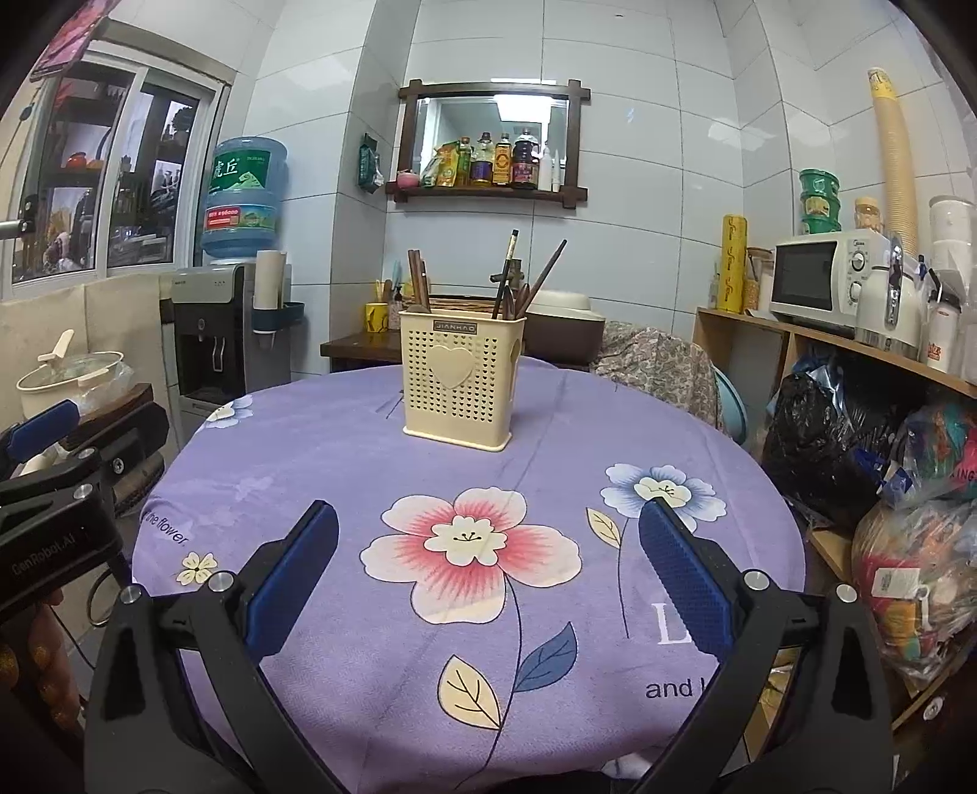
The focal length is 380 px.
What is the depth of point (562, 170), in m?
1.229
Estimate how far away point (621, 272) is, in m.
1.334
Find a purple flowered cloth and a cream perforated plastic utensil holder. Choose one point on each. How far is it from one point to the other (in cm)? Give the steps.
Purple flowered cloth: pixel (490, 626), depth ≈ 20.1 cm
Cream perforated plastic utensil holder: pixel (459, 356), depth ≈ 42.2 cm
Difference across the image ≈ 18.9 cm
Depth difference = 42.2 - 20.1 = 22.1 cm
Distance = sqrt(difference across the image^2 + depth difference^2) = sqrt(18.9^2 + 22.1^2) = 29.1 cm
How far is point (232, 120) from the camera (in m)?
0.866
